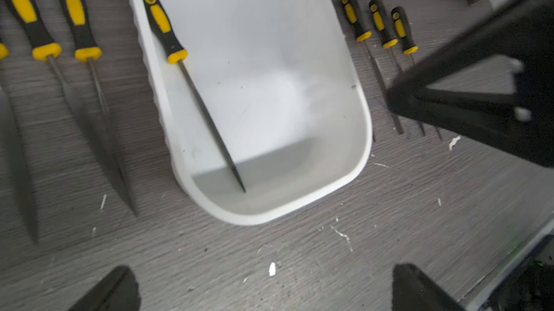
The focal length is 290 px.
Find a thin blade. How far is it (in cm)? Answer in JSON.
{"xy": [203, 109], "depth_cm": 24.0}
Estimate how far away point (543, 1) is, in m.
0.108
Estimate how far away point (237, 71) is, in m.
0.269
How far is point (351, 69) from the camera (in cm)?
24.7
